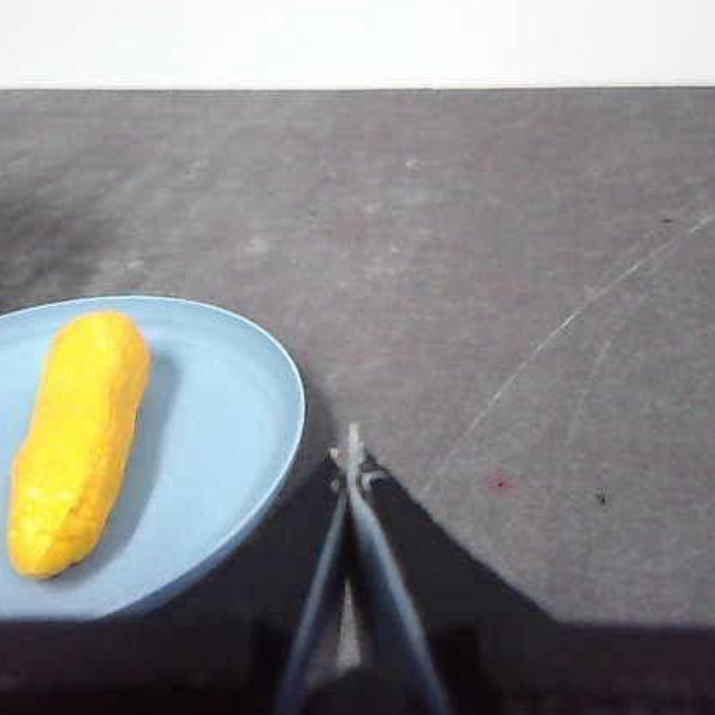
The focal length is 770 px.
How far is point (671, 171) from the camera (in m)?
0.543
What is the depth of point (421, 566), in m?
0.090
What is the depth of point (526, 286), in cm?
42.3
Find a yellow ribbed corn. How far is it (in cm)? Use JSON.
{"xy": [71, 459], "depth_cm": 27.2}
